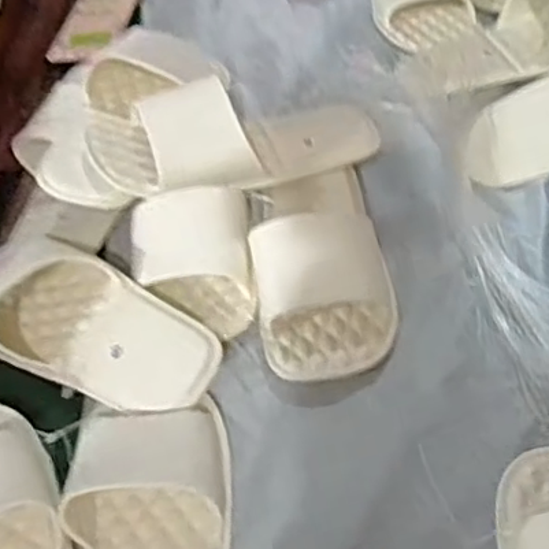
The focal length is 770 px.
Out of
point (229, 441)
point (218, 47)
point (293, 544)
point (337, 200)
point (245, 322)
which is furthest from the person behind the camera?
point (218, 47)

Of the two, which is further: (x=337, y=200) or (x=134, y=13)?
(x=134, y=13)

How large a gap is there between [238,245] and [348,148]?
0.478 ft

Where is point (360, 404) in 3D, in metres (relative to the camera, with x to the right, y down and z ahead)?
(0.062, 0.093, 0.542)

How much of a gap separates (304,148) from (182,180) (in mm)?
119

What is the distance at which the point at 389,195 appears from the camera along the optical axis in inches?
26.68

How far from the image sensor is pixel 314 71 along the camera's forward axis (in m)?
0.821

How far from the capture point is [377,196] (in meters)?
0.680

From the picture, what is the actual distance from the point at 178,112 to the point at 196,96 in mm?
22

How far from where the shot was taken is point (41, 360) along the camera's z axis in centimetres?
60.0

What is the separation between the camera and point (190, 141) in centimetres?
64.5

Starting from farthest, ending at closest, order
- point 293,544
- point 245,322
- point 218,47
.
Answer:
point 218,47 → point 245,322 → point 293,544

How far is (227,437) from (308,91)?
1.329 feet

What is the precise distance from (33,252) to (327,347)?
246 mm

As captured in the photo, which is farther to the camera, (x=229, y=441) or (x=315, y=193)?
(x=315, y=193)

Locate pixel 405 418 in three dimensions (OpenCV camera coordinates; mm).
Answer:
(92, 101, 527)

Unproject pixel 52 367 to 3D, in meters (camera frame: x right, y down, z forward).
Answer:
(-0.162, 0.070, 0.591)

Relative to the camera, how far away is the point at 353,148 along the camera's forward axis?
27.18 inches

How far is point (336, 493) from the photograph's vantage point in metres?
0.502

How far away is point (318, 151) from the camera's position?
689mm

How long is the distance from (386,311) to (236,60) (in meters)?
0.391

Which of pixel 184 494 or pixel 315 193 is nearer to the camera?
pixel 184 494

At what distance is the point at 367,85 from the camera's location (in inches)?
30.99
